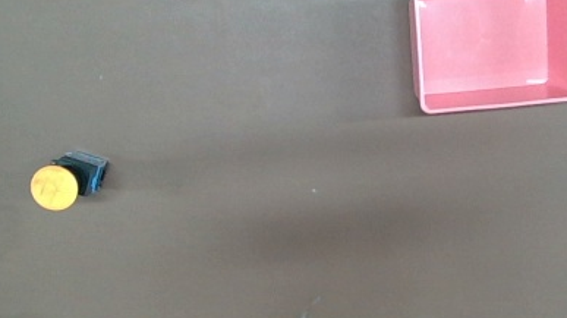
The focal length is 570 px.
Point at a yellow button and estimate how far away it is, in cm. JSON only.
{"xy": [56, 191], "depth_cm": 47.3}
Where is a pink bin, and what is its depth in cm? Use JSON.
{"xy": [501, 40], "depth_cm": 53.1}
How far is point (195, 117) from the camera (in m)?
0.542
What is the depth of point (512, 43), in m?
0.532
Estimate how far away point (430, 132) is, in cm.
54.7
